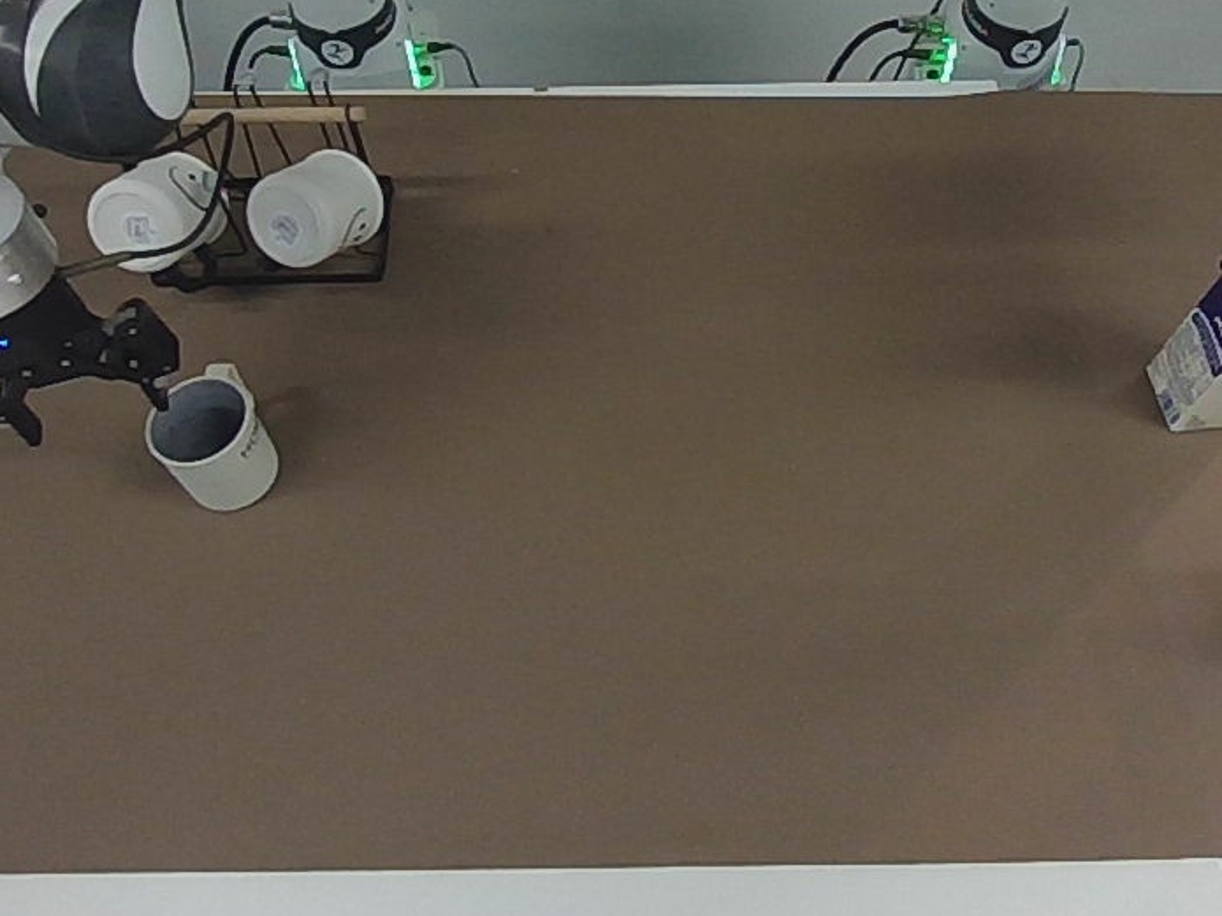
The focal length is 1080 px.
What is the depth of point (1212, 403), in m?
0.945
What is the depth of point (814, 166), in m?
1.191
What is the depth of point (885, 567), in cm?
92.0
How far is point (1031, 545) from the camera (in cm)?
93.2
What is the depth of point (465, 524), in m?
0.933
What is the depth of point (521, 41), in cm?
195.7
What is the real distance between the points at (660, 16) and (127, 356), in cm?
132.8
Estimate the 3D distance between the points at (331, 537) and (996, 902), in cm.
59.3
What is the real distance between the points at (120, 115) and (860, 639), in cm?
65.9
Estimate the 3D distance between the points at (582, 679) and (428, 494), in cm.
21.6
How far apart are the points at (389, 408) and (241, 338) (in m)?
0.173
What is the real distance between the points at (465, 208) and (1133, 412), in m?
0.696
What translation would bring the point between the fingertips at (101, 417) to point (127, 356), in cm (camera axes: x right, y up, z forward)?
4.0, 4.9, -3.9
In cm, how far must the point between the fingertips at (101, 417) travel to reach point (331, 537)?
20.7
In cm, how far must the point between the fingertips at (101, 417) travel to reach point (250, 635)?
21.1
